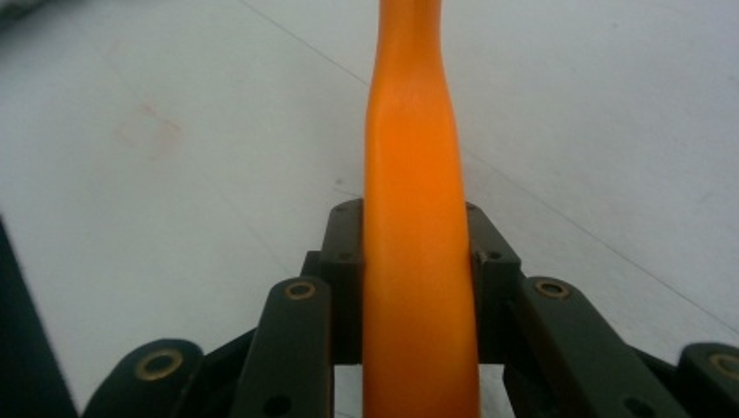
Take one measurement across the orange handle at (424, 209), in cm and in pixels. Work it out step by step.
Actual size ≈ 2.2 cm
Edge pixels: (365, 209), (464, 209)
Size in the image = 464 − 365 = 99 px
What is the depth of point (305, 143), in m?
0.190
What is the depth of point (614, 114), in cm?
15.7
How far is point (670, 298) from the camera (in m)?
0.128
